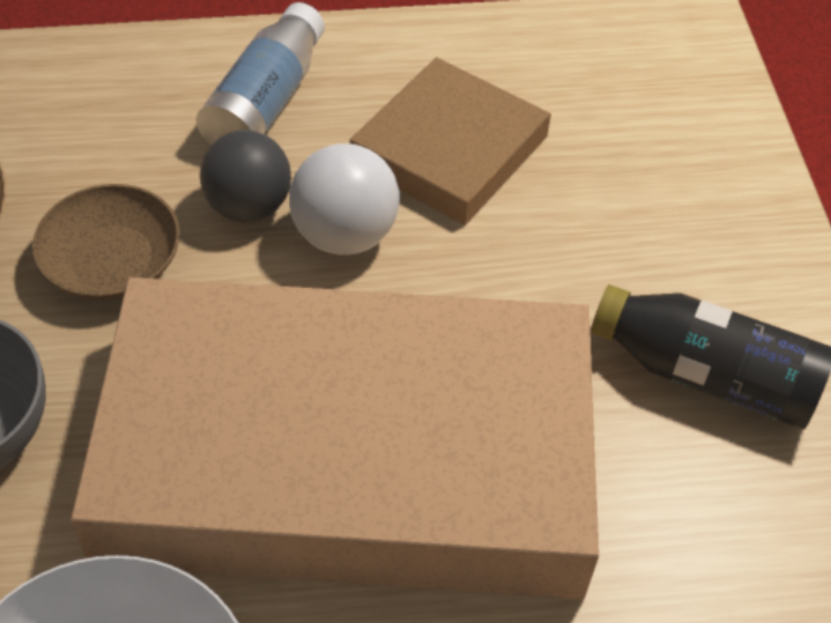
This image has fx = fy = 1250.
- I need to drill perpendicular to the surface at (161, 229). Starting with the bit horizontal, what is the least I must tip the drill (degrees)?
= 50
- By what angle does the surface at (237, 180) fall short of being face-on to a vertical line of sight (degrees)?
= 49
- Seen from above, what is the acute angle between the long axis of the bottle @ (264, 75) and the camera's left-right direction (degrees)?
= 67
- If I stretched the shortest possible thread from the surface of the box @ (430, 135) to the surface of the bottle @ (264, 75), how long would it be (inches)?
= 2
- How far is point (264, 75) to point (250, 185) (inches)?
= 4
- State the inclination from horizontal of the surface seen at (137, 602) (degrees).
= 60
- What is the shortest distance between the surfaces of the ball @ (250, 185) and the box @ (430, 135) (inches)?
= 2
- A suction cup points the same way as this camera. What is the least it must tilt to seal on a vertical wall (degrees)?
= 53
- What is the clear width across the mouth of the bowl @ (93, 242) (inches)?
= 3
